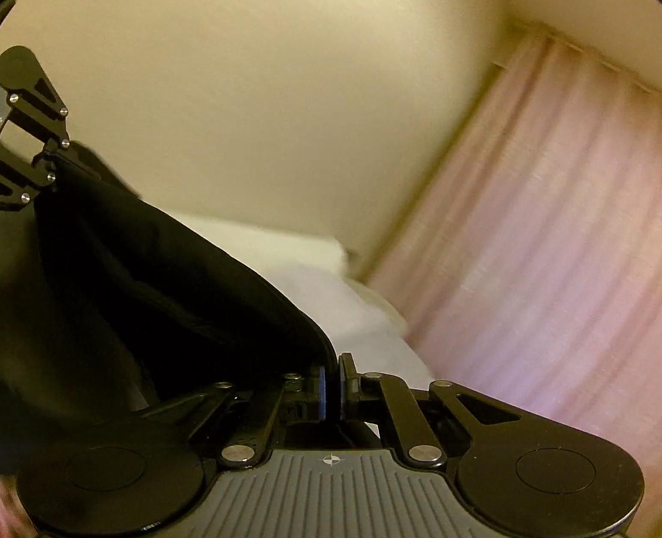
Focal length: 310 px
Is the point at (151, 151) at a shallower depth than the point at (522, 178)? Yes.
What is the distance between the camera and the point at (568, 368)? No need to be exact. 996 mm.
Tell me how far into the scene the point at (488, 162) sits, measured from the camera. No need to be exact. 1151 mm.
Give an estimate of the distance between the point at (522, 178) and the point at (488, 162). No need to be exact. 166 mm.
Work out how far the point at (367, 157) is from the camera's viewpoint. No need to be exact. 1165 mm.
